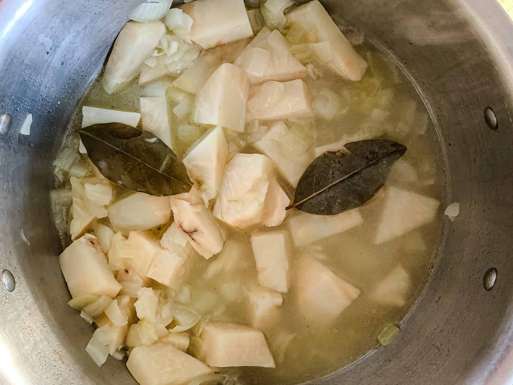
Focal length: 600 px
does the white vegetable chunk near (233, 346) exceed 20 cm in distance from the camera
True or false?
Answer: true
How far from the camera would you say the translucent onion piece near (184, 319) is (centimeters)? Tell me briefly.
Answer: Roughly 33.5 cm.
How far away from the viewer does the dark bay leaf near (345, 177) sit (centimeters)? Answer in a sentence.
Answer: That's 33.0 cm.
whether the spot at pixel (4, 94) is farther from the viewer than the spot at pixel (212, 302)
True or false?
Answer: false
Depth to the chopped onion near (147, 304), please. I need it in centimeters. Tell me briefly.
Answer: Looks like 32.6 cm.
